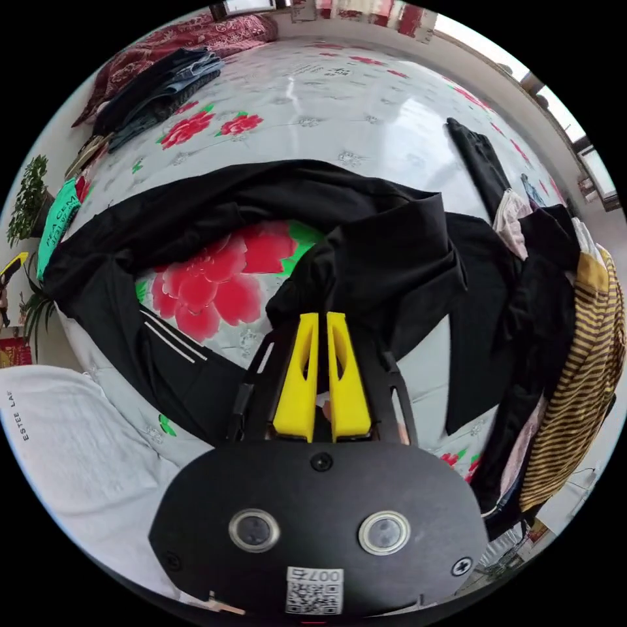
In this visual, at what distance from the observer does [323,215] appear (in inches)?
7.24

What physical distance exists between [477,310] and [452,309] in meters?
0.052

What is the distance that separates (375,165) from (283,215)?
6.50 inches

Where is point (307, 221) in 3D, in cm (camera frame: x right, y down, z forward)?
(-0.8, -11.2, 19.3)

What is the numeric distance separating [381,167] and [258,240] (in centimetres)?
21.1

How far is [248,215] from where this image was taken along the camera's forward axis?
0.614ft

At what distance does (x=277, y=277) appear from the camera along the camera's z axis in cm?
19.9

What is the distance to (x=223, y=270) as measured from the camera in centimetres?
19.8

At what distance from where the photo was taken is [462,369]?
0.667 ft

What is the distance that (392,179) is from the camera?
0.206m

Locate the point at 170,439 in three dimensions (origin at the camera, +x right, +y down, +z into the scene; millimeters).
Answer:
(-216, 180, 188)

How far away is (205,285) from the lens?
0.197 m

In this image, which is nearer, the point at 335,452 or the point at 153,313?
the point at 335,452

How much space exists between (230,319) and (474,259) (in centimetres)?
34.7

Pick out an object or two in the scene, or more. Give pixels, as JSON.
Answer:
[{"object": "black pants", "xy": [366, 261]}]

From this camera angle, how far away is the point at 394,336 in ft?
0.609

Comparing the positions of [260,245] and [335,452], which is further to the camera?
[260,245]
